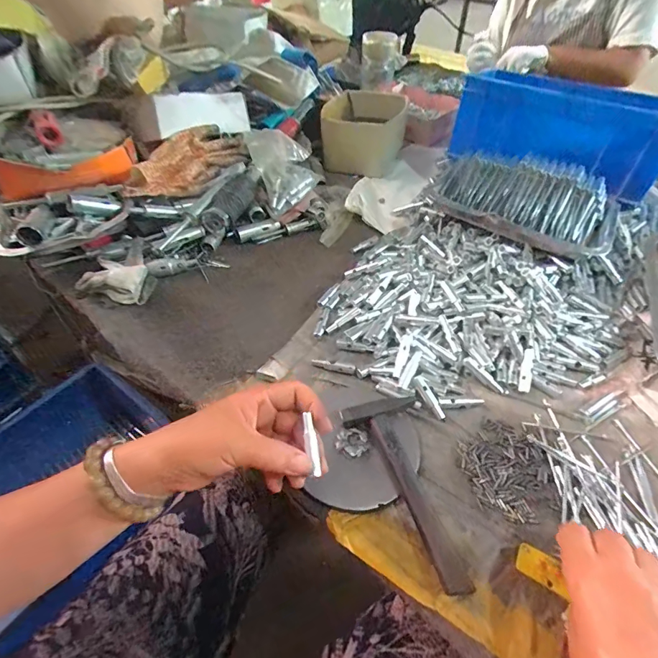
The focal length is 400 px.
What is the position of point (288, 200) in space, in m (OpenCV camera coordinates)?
(-0.064, -0.203, 0.637)

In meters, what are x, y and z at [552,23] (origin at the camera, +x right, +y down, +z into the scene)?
(0.632, -0.863, 1.134)

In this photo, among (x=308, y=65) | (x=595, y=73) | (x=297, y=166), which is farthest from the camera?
(x=595, y=73)

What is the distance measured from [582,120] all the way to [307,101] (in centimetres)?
48.9

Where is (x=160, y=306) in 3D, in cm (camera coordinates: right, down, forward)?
(-22.4, -3.0, 53.3)

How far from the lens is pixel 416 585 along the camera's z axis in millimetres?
322

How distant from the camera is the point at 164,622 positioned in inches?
16.16

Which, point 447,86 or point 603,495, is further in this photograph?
point 447,86

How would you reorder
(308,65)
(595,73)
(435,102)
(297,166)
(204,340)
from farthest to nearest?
1. (595,73)
2. (435,102)
3. (308,65)
4. (297,166)
5. (204,340)

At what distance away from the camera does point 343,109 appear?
0.805 metres

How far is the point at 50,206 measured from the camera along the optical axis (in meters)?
0.545

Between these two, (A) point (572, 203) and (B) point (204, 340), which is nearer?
(B) point (204, 340)

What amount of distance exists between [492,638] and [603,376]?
311 millimetres

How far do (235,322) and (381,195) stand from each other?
1.202 ft

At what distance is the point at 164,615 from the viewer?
411 mm

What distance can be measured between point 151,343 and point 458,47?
2.698 meters

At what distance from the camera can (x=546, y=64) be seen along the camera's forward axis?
1.058 meters

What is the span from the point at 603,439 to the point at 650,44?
1142 millimetres

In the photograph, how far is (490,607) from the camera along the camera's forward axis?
30.8cm

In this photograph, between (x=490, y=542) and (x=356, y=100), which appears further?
(x=356, y=100)

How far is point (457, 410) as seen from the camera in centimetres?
42.9

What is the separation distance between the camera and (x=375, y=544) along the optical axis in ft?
1.120

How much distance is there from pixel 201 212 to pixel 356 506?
44.1cm
